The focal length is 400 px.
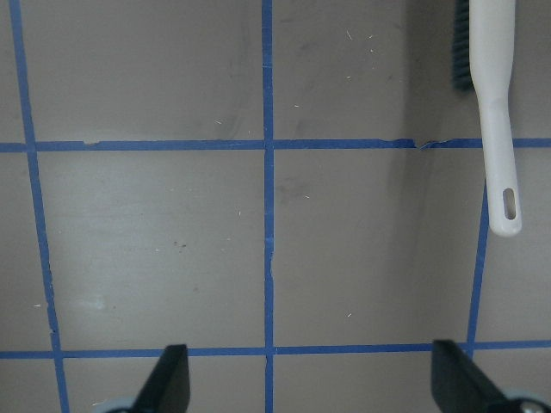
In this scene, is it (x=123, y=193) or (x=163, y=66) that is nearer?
(x=163, y=66)

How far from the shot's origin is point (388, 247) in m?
0.44

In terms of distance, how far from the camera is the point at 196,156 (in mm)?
415

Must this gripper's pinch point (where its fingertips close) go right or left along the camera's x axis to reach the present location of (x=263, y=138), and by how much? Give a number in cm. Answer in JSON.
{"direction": "left", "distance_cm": 2.6}

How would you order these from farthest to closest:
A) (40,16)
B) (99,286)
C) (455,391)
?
(99,286) → (40,16) → (455,391)

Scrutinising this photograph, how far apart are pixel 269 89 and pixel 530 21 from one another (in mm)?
267

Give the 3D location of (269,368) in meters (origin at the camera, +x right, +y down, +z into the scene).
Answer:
(-0.009, 0.191, 0.474)

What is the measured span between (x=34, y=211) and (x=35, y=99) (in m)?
0.12

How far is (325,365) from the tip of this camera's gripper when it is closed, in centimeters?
34.3

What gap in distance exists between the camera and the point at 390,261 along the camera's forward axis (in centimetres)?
44.7

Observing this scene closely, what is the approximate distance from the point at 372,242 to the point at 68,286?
0.34 meters

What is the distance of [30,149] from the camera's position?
1.338 ft

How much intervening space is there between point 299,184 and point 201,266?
0.14m

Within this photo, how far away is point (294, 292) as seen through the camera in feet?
1.48

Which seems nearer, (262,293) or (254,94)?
(254,94)

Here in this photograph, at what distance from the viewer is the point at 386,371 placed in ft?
1.57

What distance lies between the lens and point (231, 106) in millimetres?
405

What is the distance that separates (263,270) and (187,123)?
0.583 feet

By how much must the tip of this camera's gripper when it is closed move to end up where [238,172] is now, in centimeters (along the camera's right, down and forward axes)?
(-5.2, -9.5, 25.9)

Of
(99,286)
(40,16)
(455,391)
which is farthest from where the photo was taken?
(99,286)

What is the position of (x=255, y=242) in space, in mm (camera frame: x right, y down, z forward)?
(-23, 38, 437)

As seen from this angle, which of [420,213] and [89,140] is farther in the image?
[420,213]

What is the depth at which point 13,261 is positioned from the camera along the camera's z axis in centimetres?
43.4

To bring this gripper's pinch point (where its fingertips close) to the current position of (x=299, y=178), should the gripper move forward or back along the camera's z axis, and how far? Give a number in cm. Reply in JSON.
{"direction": "forward", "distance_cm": 26.3}

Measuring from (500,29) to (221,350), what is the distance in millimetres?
432

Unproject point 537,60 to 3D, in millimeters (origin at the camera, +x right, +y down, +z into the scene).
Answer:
(265, -150, 403)

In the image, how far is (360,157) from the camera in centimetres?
42.0
